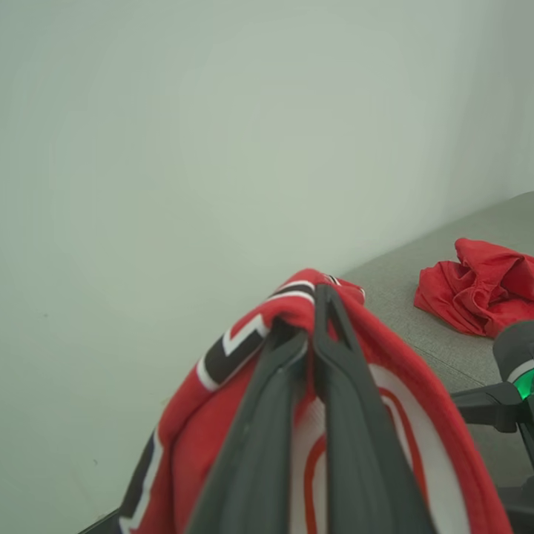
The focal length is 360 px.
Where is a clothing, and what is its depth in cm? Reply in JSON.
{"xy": [490, 290], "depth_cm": 48.5}
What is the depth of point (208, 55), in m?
0.43
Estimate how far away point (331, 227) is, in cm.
70.2
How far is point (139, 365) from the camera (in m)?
0.53
